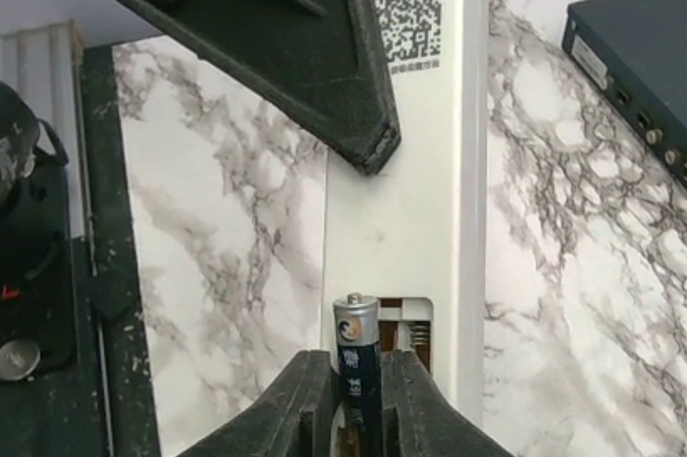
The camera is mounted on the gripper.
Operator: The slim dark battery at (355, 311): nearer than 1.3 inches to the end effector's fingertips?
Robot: Yes.
